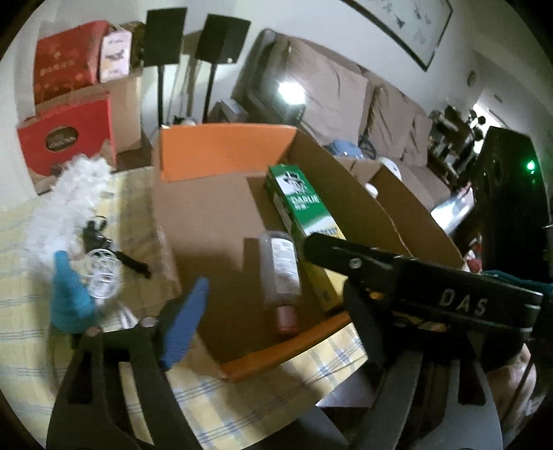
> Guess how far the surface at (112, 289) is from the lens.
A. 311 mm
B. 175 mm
B
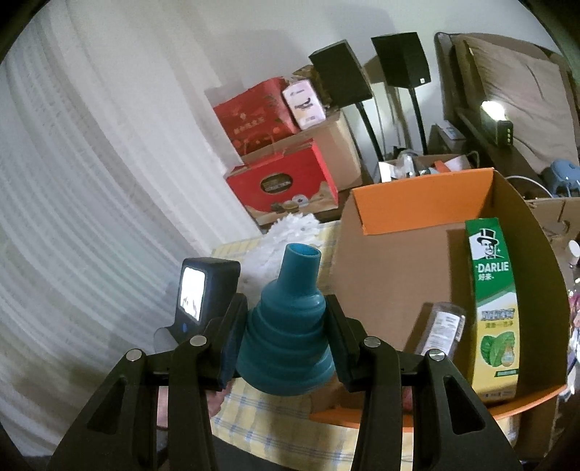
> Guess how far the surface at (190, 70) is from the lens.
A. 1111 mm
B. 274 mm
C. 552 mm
C
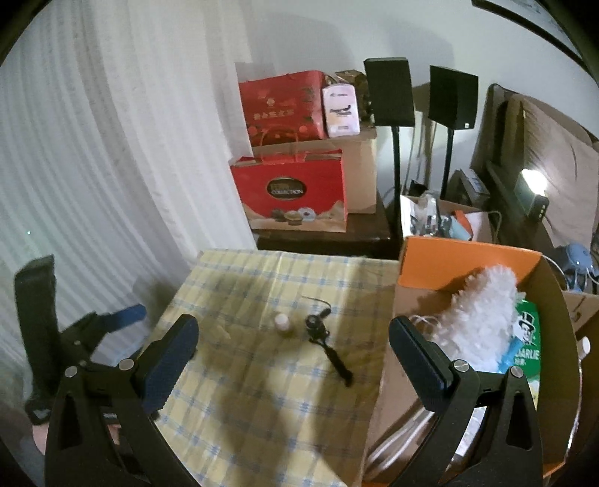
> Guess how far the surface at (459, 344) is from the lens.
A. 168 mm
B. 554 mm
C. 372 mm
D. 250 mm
A
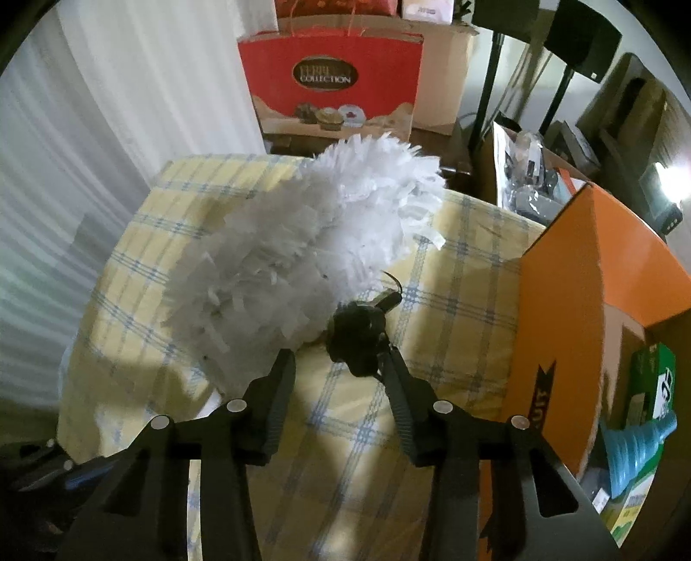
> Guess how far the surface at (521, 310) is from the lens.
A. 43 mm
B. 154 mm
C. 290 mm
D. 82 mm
B
